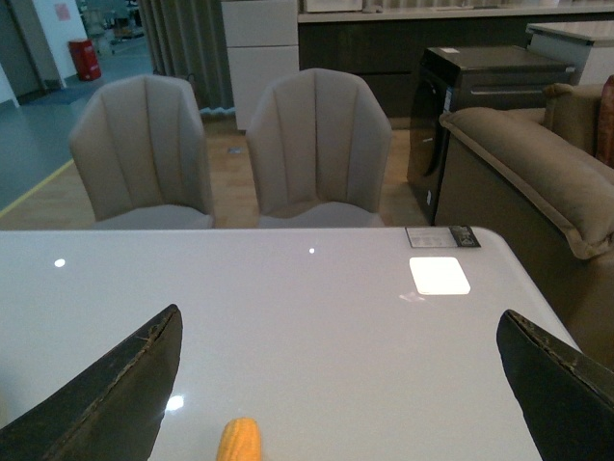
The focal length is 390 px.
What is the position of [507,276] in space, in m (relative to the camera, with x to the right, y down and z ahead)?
(0.366, 0.084, 0.694)

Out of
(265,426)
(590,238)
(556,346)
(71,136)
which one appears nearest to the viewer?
(556,346)

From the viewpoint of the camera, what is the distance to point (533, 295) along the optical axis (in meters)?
0.651

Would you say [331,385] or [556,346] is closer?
[556,346]

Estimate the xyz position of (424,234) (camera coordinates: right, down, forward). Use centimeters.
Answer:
(25.0, 0.9, 81.6)

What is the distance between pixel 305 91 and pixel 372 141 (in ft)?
0.859

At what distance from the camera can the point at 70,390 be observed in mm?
69

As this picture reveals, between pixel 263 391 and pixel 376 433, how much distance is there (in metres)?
0.150

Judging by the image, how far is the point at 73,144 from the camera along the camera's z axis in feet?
3.913

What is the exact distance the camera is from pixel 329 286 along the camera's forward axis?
677 mm

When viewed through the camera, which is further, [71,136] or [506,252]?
[71,136]

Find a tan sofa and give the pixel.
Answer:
[539, 173]

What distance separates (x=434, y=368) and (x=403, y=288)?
0.169 meters

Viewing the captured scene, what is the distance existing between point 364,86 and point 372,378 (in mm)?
922

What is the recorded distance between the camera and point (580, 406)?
0.238 feet

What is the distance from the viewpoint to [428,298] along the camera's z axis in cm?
64.6

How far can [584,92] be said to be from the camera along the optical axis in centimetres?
140.7

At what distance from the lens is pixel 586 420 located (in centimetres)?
7.1
